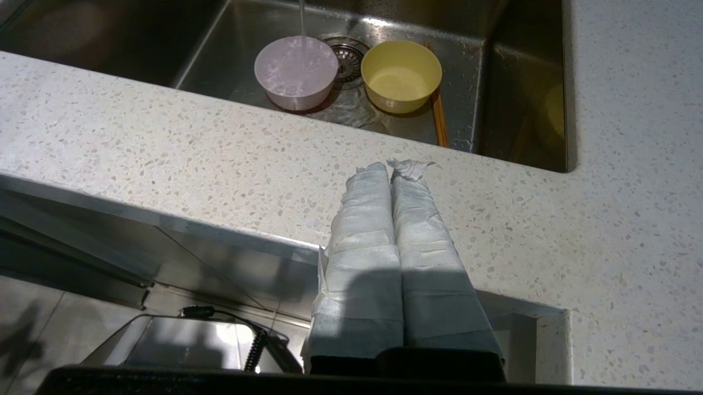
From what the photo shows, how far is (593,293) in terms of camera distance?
207mm

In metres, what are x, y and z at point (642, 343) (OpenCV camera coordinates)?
(0.161, 0.081, 0.195)

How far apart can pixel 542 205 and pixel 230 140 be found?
0.215m

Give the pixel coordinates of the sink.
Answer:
(230, 44)

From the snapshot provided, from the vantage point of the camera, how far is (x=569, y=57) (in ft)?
1.004

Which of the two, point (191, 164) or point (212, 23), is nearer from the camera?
point (191, 164)

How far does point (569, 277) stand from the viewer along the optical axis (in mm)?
211

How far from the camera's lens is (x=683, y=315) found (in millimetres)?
202

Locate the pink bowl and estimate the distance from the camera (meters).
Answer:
[296,72], 0.527 meters

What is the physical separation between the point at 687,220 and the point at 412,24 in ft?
1.665

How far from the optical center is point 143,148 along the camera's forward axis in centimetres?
24.0

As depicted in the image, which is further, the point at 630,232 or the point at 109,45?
the point at 109,45

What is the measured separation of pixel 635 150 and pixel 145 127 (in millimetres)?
352

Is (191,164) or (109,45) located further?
(109,45)

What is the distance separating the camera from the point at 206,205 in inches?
8.78

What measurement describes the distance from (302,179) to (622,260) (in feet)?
0.678

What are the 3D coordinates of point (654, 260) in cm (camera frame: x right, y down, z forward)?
(18.7, 3.9, 21.7)

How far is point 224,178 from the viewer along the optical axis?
23.2cm

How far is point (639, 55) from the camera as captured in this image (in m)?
0.301

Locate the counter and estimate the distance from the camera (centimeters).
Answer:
(165,142), 24.2 centimeters
